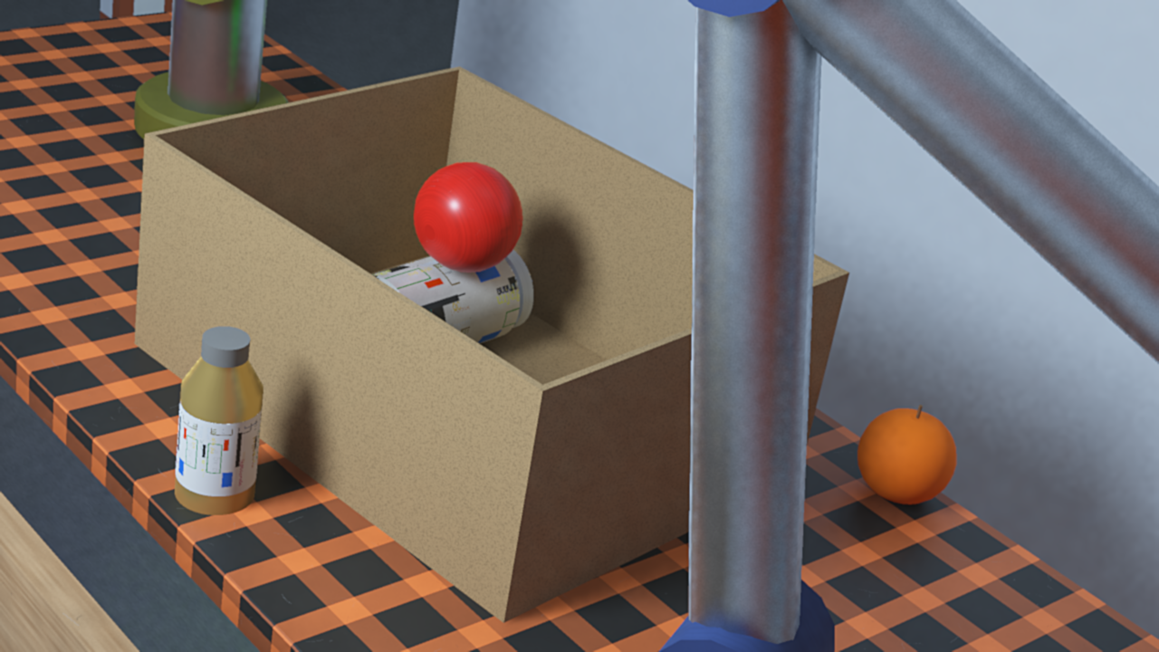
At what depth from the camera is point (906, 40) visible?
0.84 metres

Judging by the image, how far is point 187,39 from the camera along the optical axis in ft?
5.54

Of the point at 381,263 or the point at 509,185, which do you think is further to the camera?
the point at 381,263

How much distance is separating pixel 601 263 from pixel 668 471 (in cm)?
26.5

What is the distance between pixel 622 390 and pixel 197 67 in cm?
69.0

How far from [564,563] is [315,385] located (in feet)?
0.68

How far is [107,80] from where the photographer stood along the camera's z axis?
1.84 meters

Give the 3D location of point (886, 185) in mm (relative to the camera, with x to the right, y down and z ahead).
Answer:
(294, -135, 1833)

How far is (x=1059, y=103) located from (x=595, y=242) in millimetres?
661

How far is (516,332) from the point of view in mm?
1519

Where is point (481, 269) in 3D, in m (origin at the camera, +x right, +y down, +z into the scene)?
(-0.073, -0.042, 1.416)

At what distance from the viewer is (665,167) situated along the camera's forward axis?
6.789ft

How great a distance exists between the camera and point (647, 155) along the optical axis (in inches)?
82.14

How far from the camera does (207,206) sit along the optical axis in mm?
1309

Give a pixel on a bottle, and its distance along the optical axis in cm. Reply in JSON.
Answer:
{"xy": [219, 426], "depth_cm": 121.6}

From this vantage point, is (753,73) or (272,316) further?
(272,316)

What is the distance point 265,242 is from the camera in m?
1.27

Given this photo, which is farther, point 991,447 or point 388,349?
point 991,447
